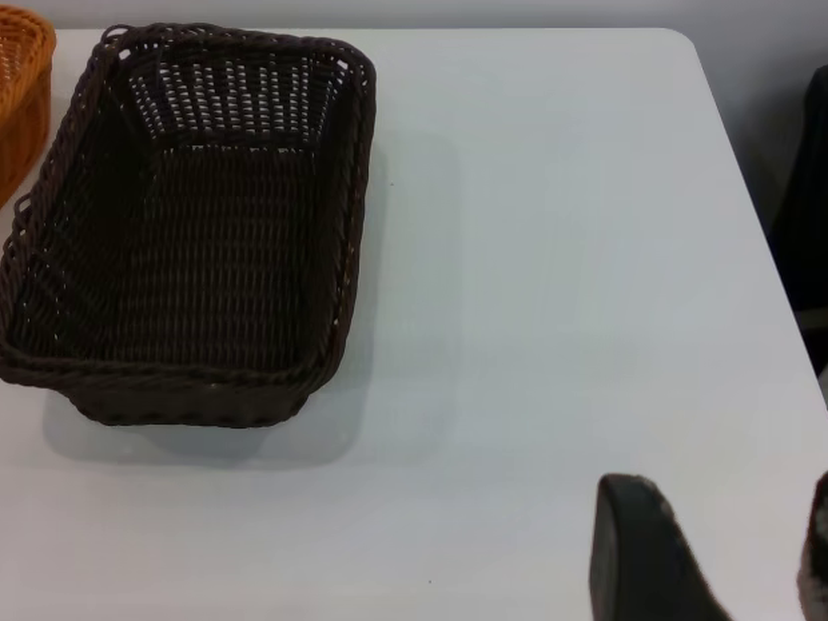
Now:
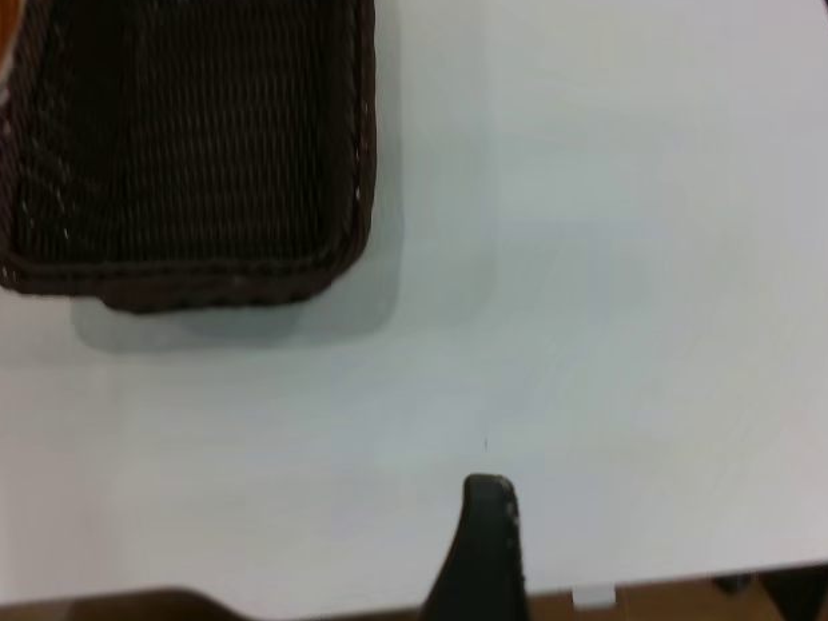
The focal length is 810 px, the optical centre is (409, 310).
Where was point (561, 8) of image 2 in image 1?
[531, 195]
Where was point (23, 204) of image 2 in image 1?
[23, 302]
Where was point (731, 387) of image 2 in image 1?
hidden
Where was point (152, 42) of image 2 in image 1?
[164, 183]
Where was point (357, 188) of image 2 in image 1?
[335, 318]
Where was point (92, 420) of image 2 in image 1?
[45, 521]
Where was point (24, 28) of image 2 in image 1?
[54, 153]
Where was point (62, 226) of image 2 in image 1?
[54, 329]
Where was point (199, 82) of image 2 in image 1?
[202, 221]
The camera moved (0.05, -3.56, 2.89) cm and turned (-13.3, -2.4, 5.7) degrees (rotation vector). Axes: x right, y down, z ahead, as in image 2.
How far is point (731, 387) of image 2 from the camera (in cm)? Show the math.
Match in image 1: hidden, so can't triangulate
Estimated depth ≈ 45.9 cm
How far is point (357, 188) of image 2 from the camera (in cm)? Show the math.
Match in image 1: (335, 318)
Lens distortion: small
Without the rotation = (335, 318) rotated by (13.3, 2.4, -5.7) degrees = (359, 133)
Parallax in y = 133 − 188 = -55 px
Pixels from centre = 133 − 310 = -177 px
Depth = (focal length × move down − pixels from centre × move ahead) / parallax = (810 × (-3.56) − (-177) × 2.89) / (-55) = (-2883.6 − (-511.53)) / (-55) = -2372.07 / (-55) = 43.1 cm
